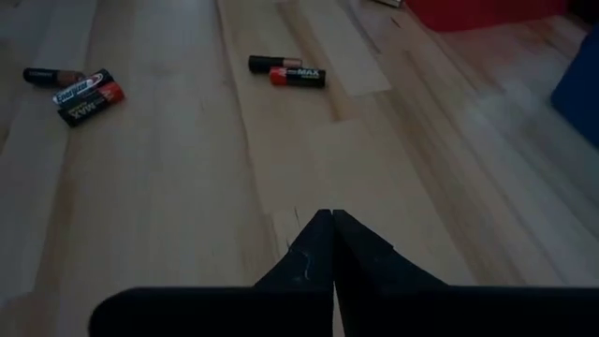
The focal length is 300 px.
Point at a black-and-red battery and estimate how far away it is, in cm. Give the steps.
Pixel: (86, 98)
Edge pixels: (59, 114), (115, 81)
Apparent size = sqrt((115 - 59)^2 + (114 - 81)^2) = 65 px
True size: about 4.9 cm
Distance = focal length * true size / apparent size = 300 * 4.9 / 65 = 22.6 cm
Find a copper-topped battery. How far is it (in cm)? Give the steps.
Pixel: (260, 64)
Edge pixels: (248, 63), (300, 67)
Apparent size = sqrt((300 - 248)^2 + (67 - 63)^2) = 52 px
True size: about 4.8 cm
Distance = focal length * true size / apparent size = 300 * 4.8 / 52 = 27.7 cm
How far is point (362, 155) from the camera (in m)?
0.226
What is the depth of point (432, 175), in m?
0.216
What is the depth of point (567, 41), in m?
0.308
